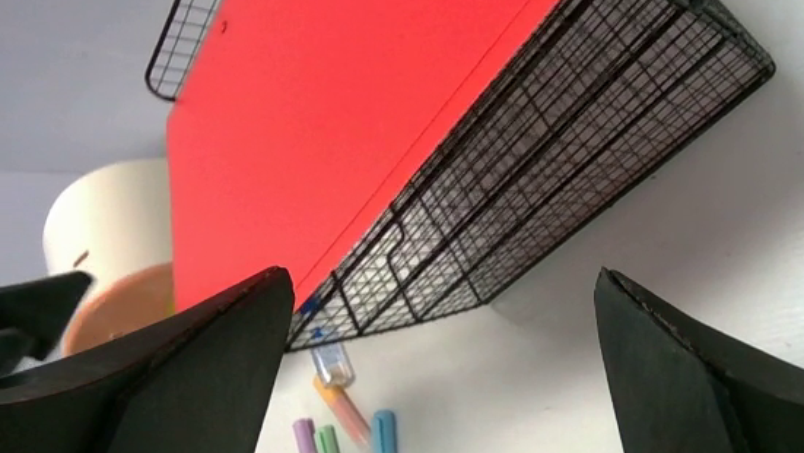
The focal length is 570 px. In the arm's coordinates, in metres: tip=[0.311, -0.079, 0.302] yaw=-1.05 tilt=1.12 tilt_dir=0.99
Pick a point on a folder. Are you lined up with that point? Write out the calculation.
Folder: pixel (365, 48)
Spot straight below the gripper: (766, 259)
Error right in the picture ≈ -0.080 m
Error up in the picture ≈ 0.088 m
Picture right, in the arm's axes = (cos(yaw), sin(yaw)) = (cos(-1.05), sin(-1.05)) = (0.498, -0.867)
Picture up, in the arm's axes = (-sin(yaw), cos(yaw)) = (0.867, 0.498)
Move = error right · picture right + error up · picture up = -0.080 · (0.498, -0.867) + 0.088 · (0.867, 0.498) = (0.036, 0.113) m
Target = tip + move = (0.311, -0.079) + (0.036, 0.113) = (0.347, 0.034) m
Length of the move = √(0.036² + 0.113²) = 0.119 m
Lined up (within 0.02 m)? 0.119 ≥ 0.02, so no
